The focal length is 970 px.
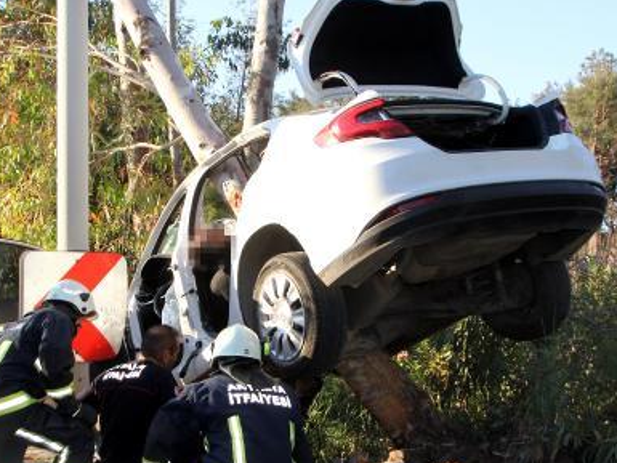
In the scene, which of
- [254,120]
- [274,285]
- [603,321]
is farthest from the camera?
[254,120]

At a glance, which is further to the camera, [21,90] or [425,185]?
[21,90]

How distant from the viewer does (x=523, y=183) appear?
4690 millimetres

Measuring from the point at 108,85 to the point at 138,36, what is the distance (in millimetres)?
3303

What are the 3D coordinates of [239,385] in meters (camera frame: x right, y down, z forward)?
(-0.30, 0.68, 4.27)

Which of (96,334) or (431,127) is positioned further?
(96,334)

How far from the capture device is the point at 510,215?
4658mm

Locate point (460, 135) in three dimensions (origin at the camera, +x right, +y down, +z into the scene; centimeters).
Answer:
(79, -50, 509)

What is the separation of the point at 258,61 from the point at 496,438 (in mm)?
3819

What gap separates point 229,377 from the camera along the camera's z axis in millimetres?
4321

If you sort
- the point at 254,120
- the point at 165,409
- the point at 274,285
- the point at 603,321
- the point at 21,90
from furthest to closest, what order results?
the point at 21,90 > the point at 254,120 > the point at 603,321 > the point at 274,285 > the point at 165,409

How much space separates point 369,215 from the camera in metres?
4.50

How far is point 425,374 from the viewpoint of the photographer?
7095 mm

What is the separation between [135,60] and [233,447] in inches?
261

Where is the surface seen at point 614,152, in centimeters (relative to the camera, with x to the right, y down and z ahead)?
(782, -201, 2517)

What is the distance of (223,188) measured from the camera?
677cm

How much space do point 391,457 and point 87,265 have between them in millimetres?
2308

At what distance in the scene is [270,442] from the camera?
4179 mm

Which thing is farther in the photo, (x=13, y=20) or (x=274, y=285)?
(x=13, y=20)

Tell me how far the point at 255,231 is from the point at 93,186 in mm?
6509

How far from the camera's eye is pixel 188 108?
7.67m

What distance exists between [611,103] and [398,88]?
23.1 metres

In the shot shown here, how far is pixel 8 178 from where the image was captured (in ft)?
35.1
